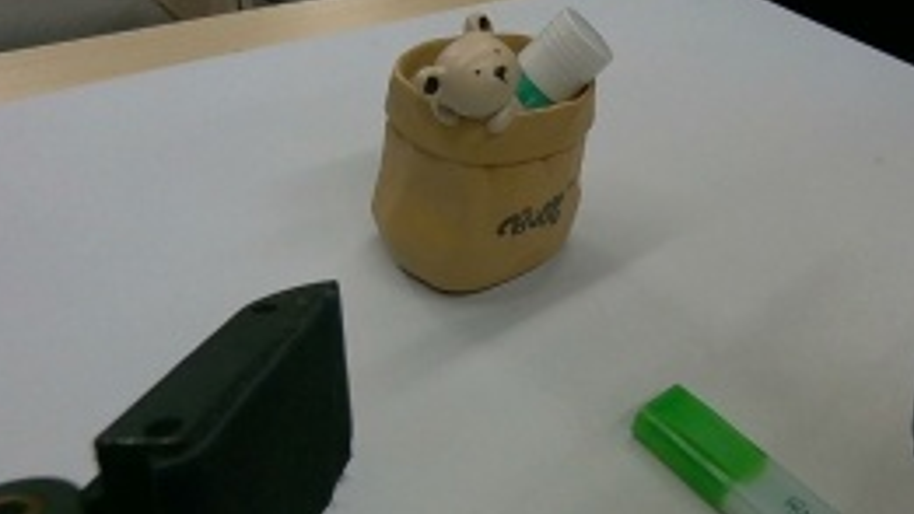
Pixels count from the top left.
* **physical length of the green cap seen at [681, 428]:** 1.4 inches
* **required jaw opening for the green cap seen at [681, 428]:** 0.9 inches
